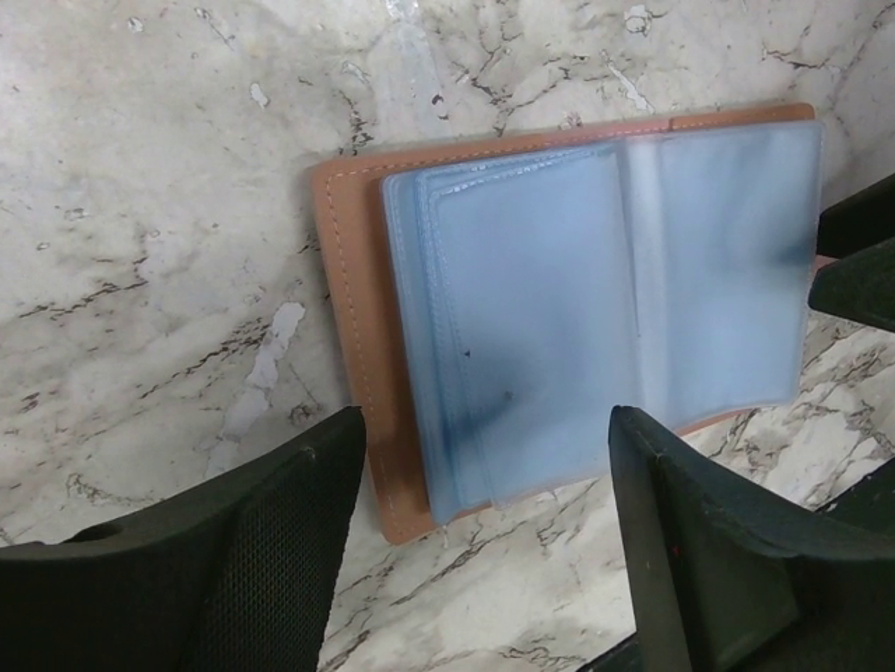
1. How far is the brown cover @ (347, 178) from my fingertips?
2.5 in
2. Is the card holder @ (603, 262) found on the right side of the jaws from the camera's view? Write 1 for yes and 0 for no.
1
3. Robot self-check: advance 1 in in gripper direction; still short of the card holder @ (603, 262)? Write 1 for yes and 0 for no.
1
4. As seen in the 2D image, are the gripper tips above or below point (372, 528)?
above
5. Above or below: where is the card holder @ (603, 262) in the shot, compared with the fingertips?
above
